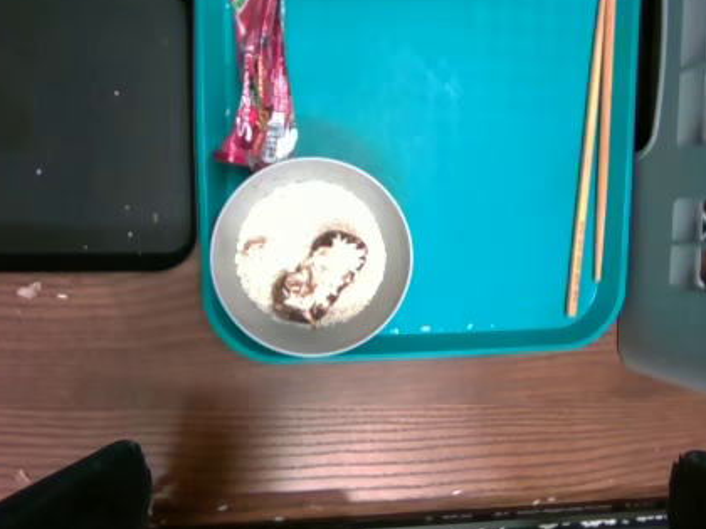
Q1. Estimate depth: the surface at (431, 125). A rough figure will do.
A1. 38 centimeters

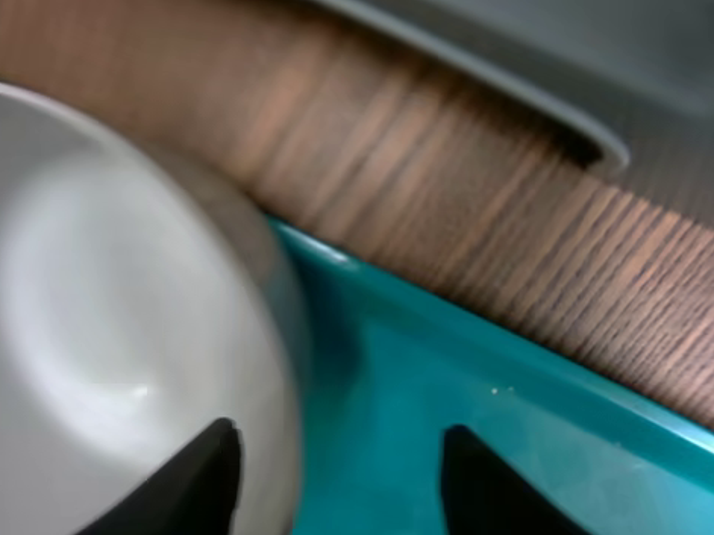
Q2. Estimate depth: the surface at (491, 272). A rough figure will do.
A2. 13 centimeters

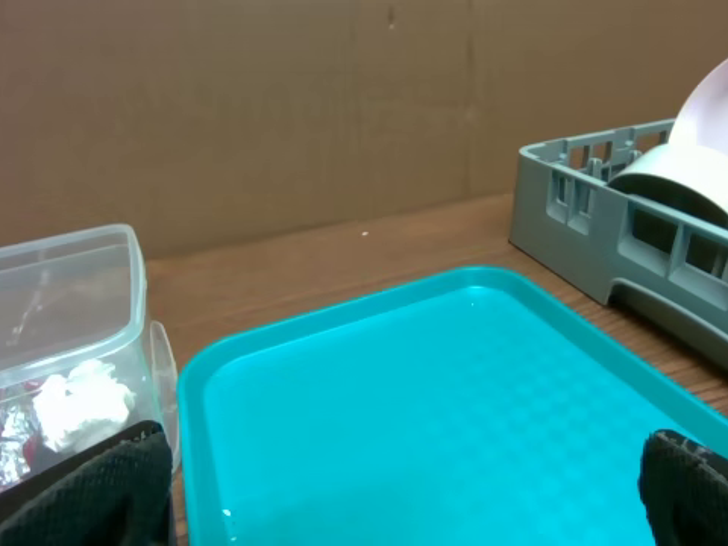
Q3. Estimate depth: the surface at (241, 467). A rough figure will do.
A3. 31 centimeters

